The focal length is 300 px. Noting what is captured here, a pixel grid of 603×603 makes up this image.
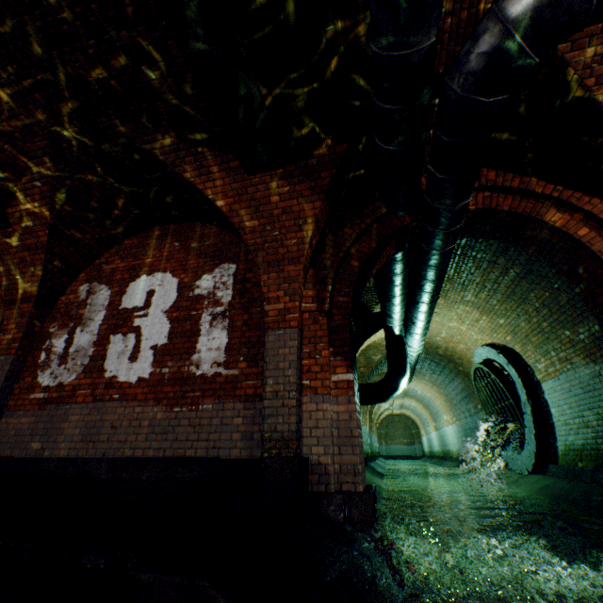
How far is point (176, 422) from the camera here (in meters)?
4.11

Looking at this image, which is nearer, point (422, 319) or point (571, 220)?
point (571, 220)

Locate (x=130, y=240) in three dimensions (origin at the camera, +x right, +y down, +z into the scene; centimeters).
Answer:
(-342, -122, 603)

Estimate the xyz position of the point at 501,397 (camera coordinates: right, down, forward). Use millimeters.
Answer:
(5473, 2614, 8242)

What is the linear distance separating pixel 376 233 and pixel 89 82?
4.15 meters

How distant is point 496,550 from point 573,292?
428cm

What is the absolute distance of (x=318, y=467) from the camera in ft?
11.0

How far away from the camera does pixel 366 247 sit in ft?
15.1

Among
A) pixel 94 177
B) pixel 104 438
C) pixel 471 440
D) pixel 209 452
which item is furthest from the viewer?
pixel 471 440

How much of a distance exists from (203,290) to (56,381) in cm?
282

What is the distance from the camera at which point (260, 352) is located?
4246 mm

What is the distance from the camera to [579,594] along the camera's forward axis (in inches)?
90.1

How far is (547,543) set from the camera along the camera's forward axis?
3.56m

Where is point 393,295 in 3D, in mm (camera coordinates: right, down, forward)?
(2159, -144, 7086)

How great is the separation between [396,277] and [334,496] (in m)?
4.40

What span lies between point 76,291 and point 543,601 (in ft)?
24.4

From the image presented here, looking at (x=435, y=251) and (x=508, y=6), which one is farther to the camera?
(x=435, y=251)

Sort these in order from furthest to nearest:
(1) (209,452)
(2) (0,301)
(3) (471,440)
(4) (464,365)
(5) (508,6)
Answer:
(3) (471,440), (4) (464,365), (2) (0,301), (1) (209,452), (5) (508,6)

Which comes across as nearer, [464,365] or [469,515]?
[469,515]

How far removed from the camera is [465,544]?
11.6 feet

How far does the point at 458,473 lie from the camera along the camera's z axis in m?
12.3

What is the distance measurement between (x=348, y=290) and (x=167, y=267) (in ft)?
10.9

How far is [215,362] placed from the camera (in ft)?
14.3
